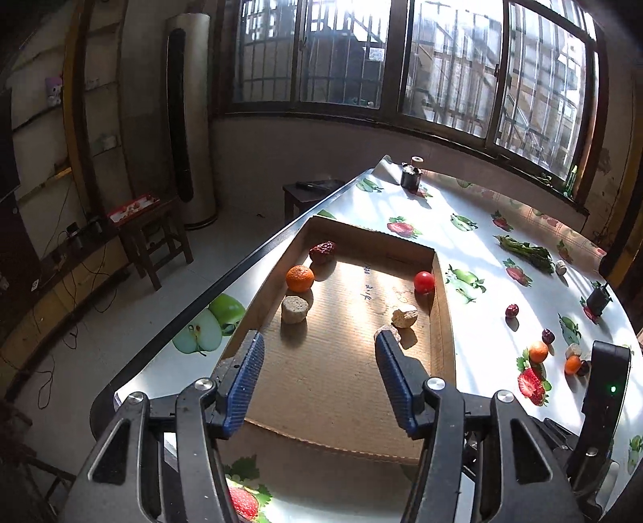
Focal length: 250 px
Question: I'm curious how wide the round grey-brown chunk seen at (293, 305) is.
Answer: approx. 0.029 m

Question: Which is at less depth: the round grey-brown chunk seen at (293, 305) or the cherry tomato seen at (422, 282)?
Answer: the round grey-brown chunk

